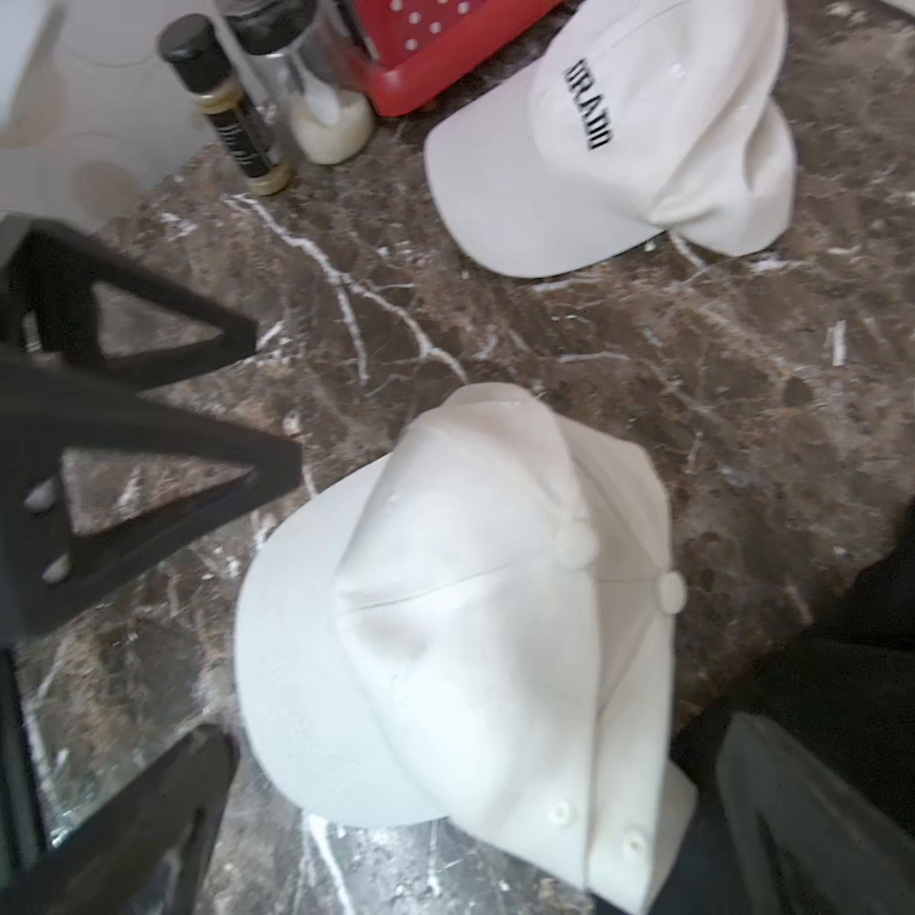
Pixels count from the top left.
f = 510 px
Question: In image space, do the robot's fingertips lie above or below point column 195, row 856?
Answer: Above.

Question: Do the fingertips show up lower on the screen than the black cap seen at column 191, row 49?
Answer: Yes.

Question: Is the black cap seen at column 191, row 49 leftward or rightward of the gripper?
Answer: Left.

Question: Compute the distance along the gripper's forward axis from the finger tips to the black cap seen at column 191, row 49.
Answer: Around 13.4 in.

